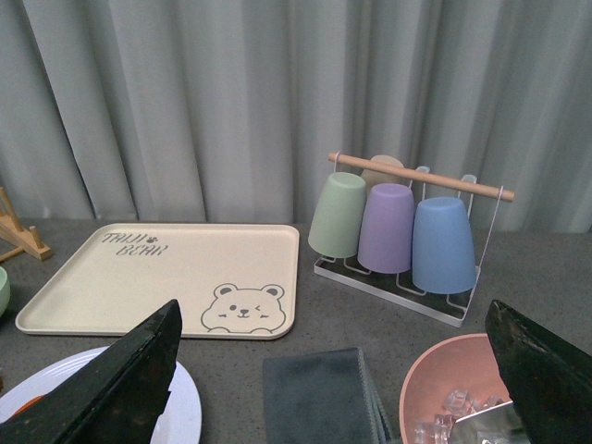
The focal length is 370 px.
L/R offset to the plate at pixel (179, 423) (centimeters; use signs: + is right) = -12.0
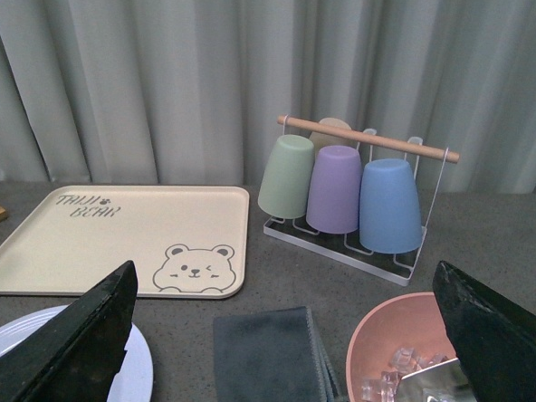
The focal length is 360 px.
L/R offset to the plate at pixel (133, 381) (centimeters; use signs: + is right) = -12.1
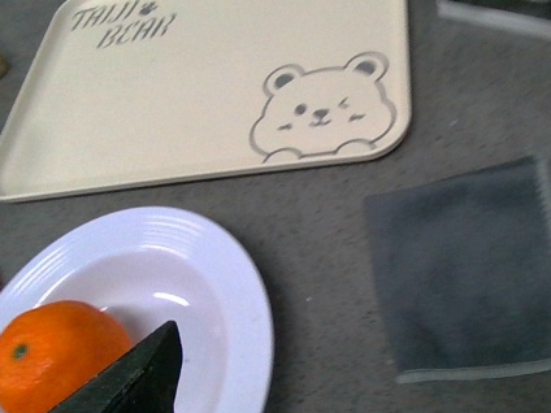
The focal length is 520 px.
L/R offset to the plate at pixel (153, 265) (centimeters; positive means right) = -13.9
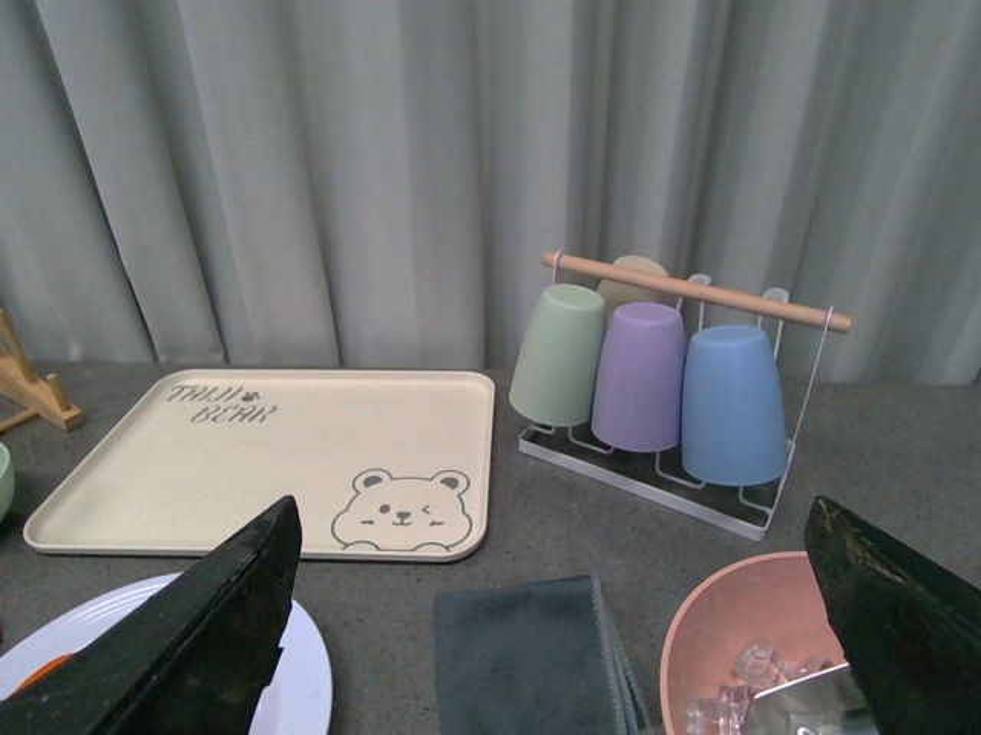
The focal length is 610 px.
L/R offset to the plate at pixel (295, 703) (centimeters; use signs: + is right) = -12.2
